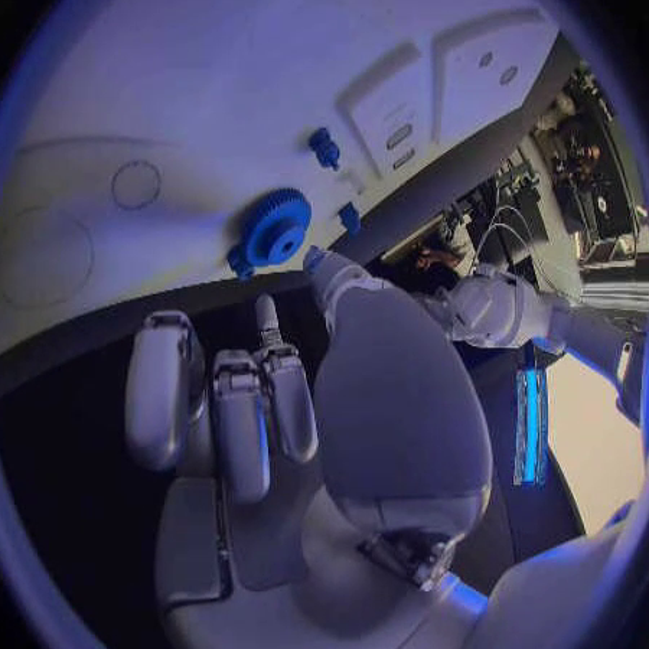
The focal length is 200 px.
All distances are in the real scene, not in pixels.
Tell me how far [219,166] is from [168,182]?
1.06 inches

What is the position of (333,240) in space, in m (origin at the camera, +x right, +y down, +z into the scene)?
(0.014, -0.098, 0.273)

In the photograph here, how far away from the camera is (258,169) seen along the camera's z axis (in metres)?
0.097

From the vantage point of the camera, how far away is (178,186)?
71 millimetres

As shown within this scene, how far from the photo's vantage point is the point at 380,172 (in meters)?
0.157

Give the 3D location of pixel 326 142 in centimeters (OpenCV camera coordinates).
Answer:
(0.2, -8.6, 9.6)

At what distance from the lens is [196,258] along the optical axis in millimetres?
127

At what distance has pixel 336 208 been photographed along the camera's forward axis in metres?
0.195

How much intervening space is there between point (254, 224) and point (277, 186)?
26 millimetres

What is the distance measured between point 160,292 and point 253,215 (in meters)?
0.096

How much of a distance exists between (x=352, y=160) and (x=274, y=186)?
66 mm

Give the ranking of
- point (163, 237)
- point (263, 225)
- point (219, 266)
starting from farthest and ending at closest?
point (219, 266) → point (263, 225) → point (163, 237)

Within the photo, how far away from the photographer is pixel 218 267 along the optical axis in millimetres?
158

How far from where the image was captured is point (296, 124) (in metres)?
0.083

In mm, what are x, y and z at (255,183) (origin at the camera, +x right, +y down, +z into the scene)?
(-42, -71, 105)

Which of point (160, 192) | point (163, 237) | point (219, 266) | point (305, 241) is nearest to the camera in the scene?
point (160, 192)

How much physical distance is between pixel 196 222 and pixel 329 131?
93 mm

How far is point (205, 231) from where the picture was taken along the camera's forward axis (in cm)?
11.1

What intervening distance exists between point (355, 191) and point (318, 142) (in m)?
0.092

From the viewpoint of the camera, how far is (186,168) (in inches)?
2.60

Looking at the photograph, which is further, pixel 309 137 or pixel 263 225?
pixel 263 225

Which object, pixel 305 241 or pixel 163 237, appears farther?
pixel 305 241
